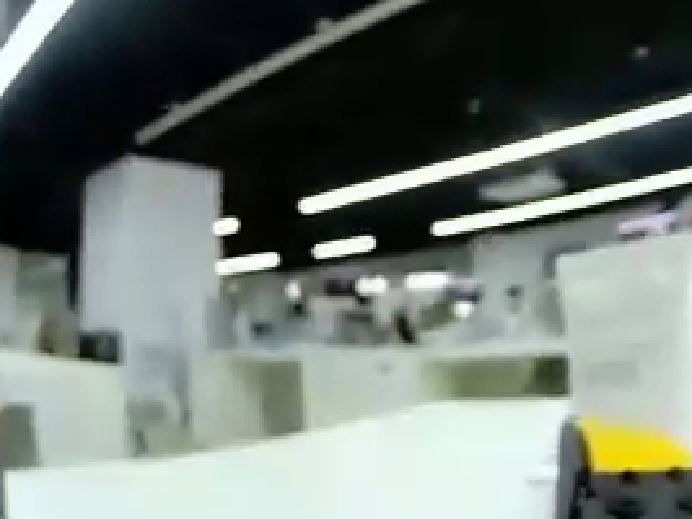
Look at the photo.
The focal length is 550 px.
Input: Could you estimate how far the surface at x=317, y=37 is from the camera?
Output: Close to 317.5 centimeters.
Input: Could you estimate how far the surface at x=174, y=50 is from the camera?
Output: Close to 341.4 centimeters.
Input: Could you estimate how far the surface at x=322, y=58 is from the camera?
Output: Close to 358.9 centimeters.
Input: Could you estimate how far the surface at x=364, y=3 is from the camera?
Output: Close to 305.3 centimeters.
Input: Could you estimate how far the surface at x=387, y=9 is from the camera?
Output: Close to 289.9 centimeters.
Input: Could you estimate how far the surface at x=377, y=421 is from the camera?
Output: Close to 91.9 centimeters.
